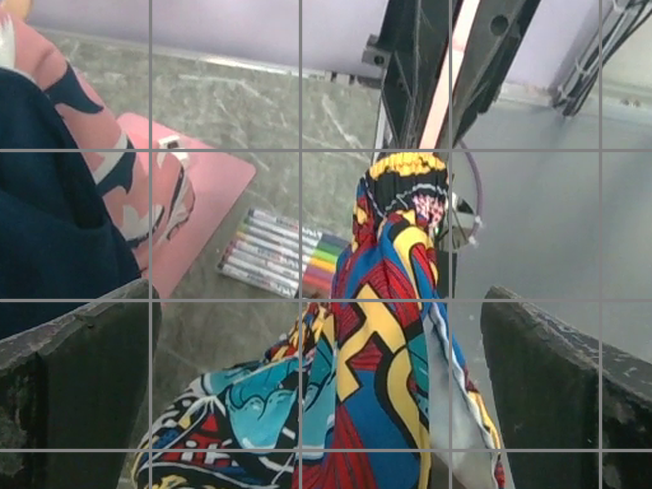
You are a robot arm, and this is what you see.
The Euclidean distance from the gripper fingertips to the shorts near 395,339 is 1.2 inches.
